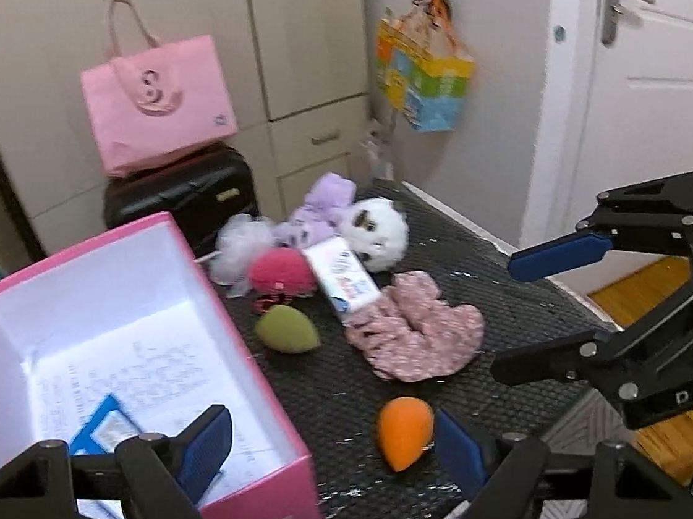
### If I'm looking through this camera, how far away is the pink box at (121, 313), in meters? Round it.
The pink box at (121, 313) sits about 0.43 meters away.

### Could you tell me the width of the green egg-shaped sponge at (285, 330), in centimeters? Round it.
Something like 5 centimeters.

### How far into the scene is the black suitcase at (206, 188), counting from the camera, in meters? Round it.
Roughly 0.98 meters from the viewpoint.

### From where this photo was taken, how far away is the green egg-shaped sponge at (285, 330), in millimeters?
Approximately 394 millimeters.

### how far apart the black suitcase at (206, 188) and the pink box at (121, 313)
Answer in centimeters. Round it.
~61 centimeters

